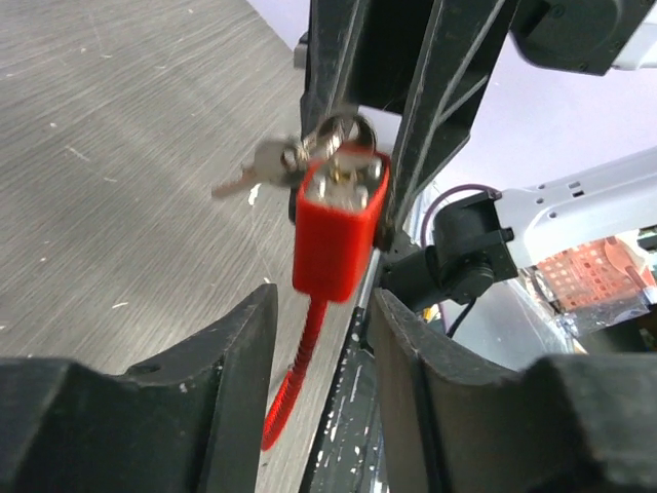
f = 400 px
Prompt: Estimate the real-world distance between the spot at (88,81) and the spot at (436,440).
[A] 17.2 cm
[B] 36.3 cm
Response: B

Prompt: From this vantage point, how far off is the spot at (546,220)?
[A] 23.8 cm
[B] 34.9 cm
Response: B

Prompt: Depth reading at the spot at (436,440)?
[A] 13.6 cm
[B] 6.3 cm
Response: B

